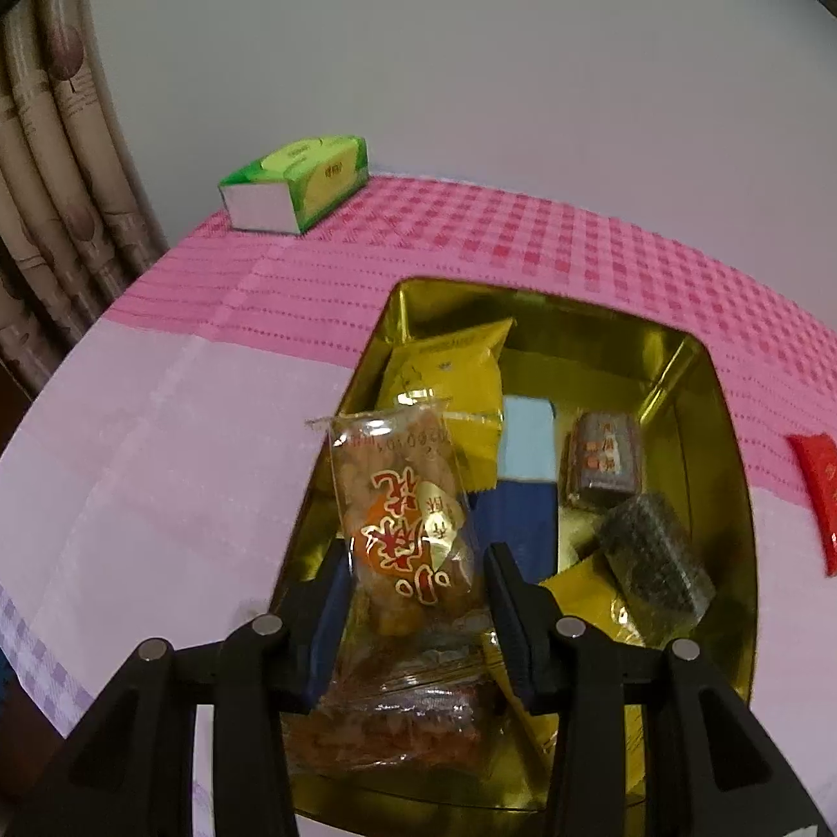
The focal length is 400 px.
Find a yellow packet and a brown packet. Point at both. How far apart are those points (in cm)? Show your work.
Yellow packet: at (451, 380), depth ≈ 17.4 cm
Brown packet: at (606, 460), depth ≈ 16.6 cm
Difference in the image plane ≈ 8.0 cm
Depth difference = 17.4 - 16.6 = 0.8 cm
Straight-line distance = √(difference in the image plane² + depth difference²) = √(8.0² + 0.8²) = 8.0 cm
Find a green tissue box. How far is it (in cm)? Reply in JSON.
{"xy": [297, 183], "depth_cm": 27.8}
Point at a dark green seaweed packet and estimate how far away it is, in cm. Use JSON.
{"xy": [654, 560], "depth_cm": 12.8}
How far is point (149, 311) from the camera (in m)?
0.276
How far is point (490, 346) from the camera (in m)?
0.177
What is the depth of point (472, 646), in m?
0.117
